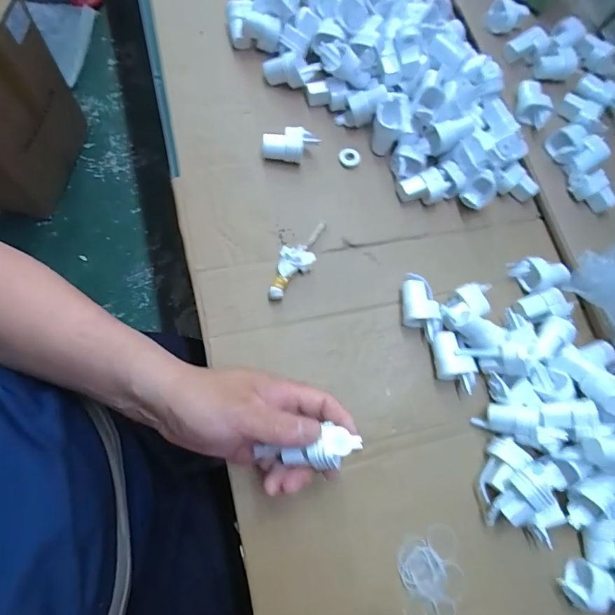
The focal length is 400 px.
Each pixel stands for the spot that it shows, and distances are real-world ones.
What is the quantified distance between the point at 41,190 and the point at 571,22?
46.48 inches

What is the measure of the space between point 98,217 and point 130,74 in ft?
1.666

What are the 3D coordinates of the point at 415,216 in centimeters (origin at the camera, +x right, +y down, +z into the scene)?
(12.5, -10.5, 45.9)

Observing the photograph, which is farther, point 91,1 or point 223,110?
point 91,1

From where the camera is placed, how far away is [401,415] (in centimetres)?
39.2

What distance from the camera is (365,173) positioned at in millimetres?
464

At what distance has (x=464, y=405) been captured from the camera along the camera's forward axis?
1.319 ft

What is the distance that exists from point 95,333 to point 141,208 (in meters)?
0.959

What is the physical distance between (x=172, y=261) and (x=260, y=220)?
85.3 cm

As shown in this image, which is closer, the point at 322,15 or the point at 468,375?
the point at 468,375

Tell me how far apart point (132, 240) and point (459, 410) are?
104.4 cm

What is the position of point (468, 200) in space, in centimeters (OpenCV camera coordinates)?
(18.3, -12.1, 44.7)

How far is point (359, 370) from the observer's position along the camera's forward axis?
397 millimetres

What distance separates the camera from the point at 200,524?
48.5 cm

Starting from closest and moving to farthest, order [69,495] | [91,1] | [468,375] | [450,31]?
[69,495] → [468,375] → [450,31] → [91,1]

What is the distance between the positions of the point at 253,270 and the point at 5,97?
33.33 inches

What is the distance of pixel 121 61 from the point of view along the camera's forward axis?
1.278 meters

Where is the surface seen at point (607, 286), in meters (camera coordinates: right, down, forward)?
(0.288, -0.020, 0.379)

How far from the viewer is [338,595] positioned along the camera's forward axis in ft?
1.083

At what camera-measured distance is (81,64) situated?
134.9 centimetres

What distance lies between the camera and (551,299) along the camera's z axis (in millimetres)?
422

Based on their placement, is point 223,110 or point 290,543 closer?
point 290,543

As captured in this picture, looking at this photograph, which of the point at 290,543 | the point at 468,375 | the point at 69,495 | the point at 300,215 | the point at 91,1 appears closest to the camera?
the point at 69,495
